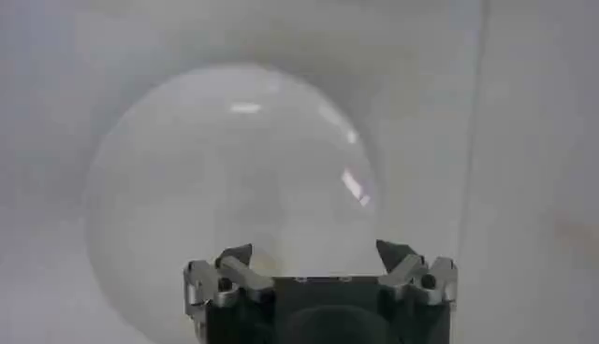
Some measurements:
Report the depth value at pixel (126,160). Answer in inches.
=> 11.7 inches
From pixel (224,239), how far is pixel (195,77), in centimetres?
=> 17.4 centimetres
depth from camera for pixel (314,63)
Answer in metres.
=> 0.368 metres
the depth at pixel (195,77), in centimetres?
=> 30.5 centimetres
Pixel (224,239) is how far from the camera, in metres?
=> 0.337 metres
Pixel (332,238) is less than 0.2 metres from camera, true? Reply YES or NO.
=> NO
